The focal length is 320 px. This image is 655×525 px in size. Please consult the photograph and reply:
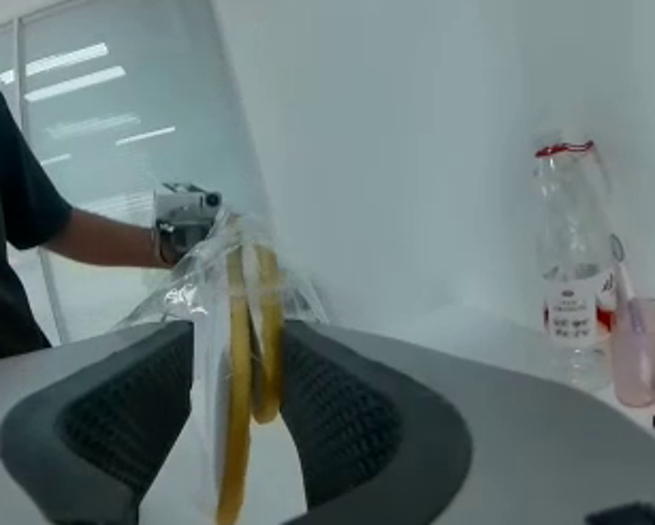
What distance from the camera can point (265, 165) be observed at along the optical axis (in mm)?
1327

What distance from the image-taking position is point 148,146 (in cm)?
123.2

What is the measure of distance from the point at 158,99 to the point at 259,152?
0.55 metres

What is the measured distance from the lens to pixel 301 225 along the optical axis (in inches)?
54.95

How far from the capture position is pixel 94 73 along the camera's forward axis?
3.599ft

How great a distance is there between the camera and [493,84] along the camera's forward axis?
41.2cm

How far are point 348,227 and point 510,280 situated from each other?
0.68m

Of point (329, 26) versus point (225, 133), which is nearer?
point (329, 26)

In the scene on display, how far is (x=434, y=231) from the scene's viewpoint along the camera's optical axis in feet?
2.35

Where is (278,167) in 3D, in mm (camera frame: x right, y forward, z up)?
(-203, 1335, 403)

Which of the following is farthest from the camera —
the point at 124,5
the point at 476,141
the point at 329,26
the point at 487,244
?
the point at 124,5

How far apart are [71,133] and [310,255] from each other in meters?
1.30

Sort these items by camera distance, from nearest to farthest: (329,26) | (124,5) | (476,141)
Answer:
(476,141) < (329,26) < (124,5)

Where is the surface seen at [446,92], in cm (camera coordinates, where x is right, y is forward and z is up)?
(21.9, 50.6, 27.3)

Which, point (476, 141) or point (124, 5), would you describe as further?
point (124, 5)

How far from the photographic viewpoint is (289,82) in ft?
4.11

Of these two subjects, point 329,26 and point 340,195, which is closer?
point 329,26

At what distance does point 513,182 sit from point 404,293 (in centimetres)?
52.5

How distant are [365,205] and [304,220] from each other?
0.46m

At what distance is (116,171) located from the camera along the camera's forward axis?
1.22 metres

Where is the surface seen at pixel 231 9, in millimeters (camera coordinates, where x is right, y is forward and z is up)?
(-404, 1162, 1186)

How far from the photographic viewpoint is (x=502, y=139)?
0.45 meters

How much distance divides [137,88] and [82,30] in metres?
0.51
